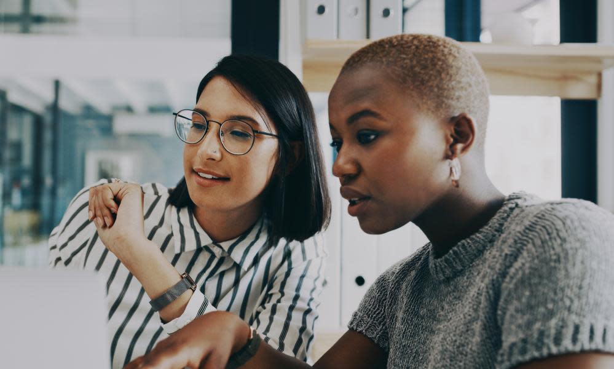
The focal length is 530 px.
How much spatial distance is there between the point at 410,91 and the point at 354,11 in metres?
1.17

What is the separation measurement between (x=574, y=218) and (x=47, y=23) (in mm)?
2496

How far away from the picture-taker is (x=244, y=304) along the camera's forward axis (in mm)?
1255

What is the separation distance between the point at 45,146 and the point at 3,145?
0.63ft

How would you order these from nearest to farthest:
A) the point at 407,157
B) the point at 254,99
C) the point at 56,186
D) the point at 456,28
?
1. the point at 407,157
2. the point at 254,99
3. the point at 456,28
4. the point at 56,186

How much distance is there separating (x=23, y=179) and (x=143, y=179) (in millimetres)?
617

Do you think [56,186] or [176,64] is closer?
[176,64]

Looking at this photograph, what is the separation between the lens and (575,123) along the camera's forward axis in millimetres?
2211

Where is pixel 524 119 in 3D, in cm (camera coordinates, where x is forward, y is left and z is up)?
(217, -89, 27)

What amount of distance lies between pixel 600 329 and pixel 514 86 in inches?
68.7

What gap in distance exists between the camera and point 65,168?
2.80 metres

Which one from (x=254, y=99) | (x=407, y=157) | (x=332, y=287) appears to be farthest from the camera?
(x=332, y=287)

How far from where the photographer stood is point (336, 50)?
1.77 meters

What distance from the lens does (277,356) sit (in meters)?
0.94

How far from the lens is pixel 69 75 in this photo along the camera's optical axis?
221cm

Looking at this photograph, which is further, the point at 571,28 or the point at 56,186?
the point at 56,186

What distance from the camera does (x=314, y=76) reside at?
6.66 ft

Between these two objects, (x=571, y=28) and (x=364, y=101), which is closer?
(x=364, y=101)

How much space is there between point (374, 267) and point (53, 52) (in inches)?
63.1

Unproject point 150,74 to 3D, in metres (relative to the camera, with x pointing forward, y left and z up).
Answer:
(2.21, 0.65, 0.46)

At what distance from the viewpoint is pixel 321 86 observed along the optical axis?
6.64ft

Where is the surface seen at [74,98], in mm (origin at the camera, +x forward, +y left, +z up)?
(2838, 1242, 458)

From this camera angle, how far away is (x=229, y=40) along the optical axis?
2.24m
